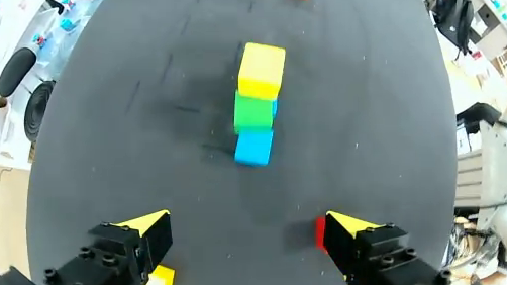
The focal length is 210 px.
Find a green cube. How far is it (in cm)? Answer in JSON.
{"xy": [254, 112], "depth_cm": 17.0}
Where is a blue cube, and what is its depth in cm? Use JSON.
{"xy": [254, 143], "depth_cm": 19.2}
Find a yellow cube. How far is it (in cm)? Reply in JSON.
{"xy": [263, 61], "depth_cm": 14.6}
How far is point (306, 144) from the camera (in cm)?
22.4
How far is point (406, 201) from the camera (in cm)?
20.7
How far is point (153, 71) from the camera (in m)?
0.243
